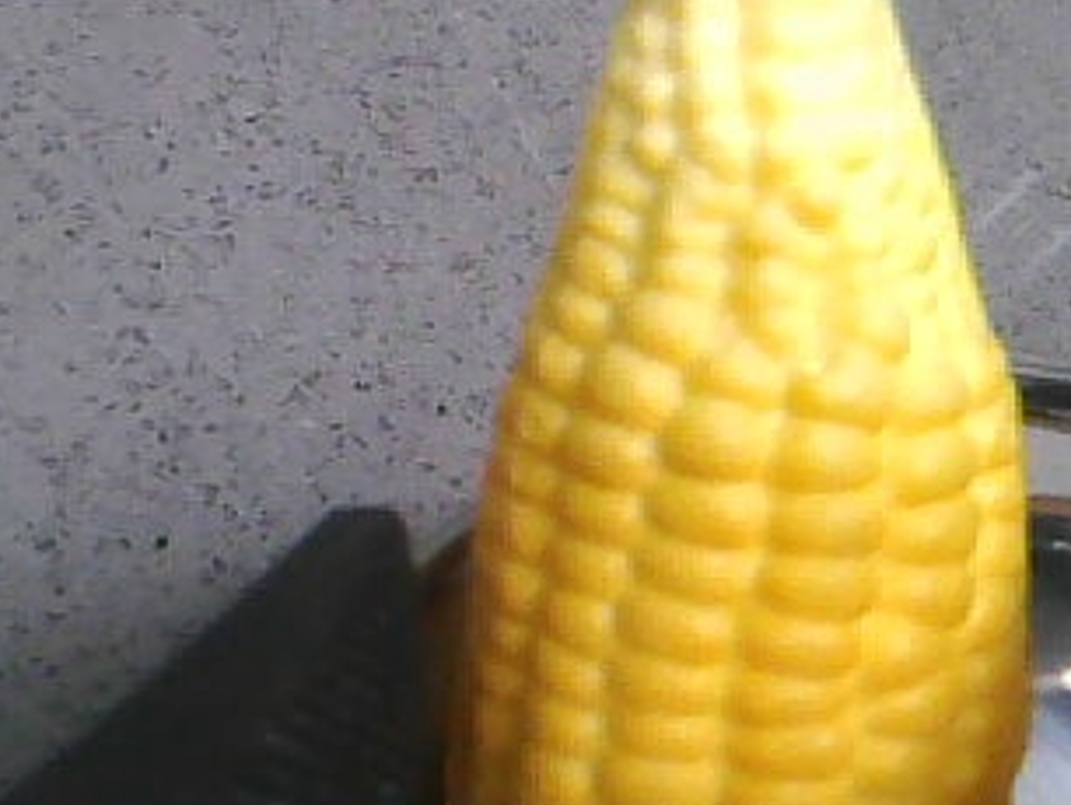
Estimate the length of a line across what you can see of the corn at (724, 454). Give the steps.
True size: about 3.2 cm
Edges: (493, 452), (1018, 457)
Size in pixels = sqrt((1018 - 493)^2 + (457 - 452)^2) = 525 px
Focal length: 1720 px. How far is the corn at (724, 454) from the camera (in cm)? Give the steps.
Depth = focal length * true size / size in pixels = 1720 * 3.2 / 525 = 10.5 cm
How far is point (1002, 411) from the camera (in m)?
0.105
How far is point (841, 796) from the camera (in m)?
0.101
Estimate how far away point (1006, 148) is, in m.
0.480
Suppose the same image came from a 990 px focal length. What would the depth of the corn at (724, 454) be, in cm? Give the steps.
Depth = focal length * true size / size in pixels = 990 * 3.2 / 525 = 6.0 cm
